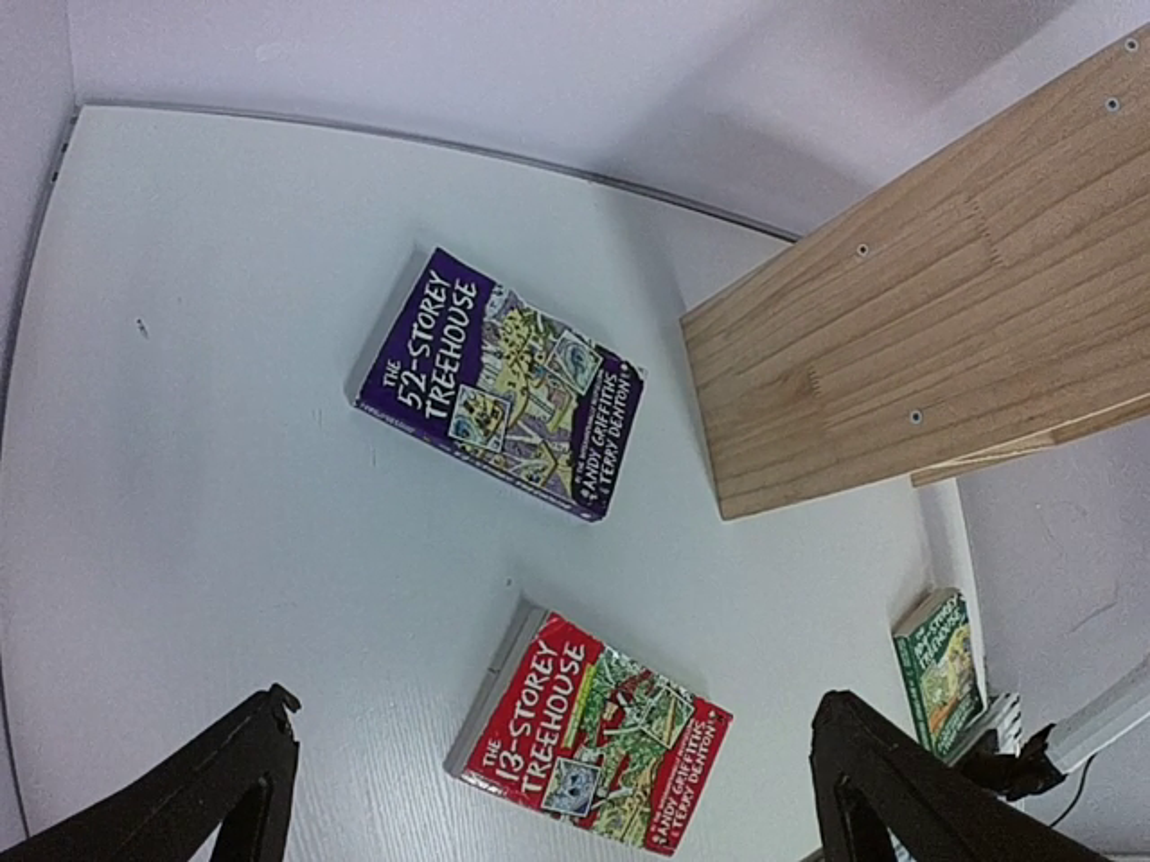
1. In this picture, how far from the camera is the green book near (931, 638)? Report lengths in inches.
around 24.5 inches
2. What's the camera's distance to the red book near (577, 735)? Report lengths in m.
around 0.382 meters
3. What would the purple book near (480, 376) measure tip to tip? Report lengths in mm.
around 193 millimeters
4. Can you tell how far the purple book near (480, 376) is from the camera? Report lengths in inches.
around 16.7 inches
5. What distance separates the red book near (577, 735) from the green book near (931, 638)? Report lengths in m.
around 0.506 meters
